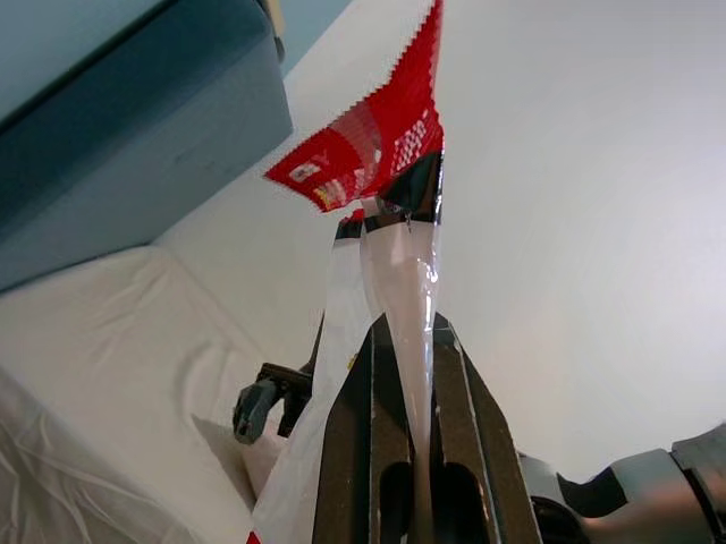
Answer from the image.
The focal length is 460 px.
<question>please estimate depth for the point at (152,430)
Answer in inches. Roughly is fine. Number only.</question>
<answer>31</answer>
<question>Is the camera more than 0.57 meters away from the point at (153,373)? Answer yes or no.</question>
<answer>Yes</answer>
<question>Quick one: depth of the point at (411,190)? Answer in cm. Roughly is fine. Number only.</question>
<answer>9</answer>
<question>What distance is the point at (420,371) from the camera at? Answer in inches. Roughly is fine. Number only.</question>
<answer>3</answer>
